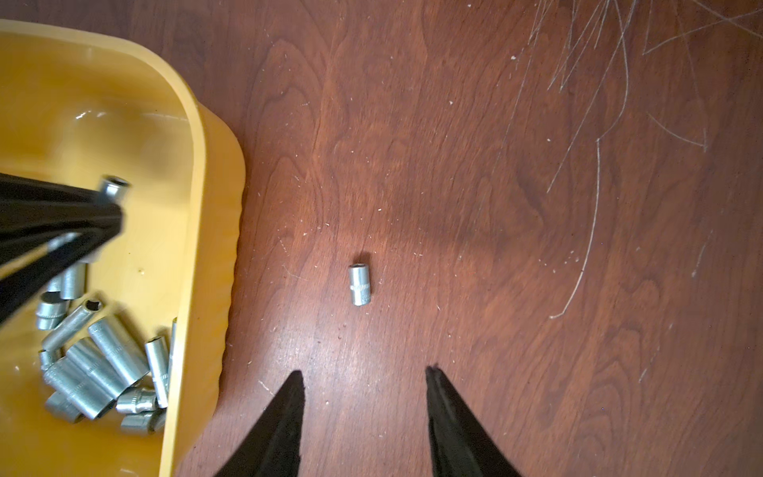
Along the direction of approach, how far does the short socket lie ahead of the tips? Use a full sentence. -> Counting only the direction the gripper points, the short socket is ahead of the jaw tips by 81mm.
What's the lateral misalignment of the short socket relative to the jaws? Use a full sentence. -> I need to move sideways to line up with the short socket, and the move is 9mm to the left.
